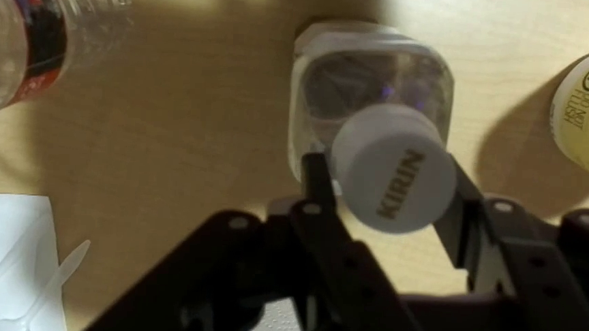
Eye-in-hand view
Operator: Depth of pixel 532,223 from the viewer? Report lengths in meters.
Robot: Somewhere near 0.125 m.
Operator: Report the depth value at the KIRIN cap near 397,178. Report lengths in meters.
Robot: About 0.141 m from the camera.
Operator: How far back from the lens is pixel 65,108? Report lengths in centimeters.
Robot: 34.3 cm.
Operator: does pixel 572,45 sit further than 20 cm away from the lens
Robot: Yep
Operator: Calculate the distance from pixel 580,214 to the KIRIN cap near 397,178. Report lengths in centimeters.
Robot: Straight line: 4.6 cm.
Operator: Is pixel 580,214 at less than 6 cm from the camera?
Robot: Nope
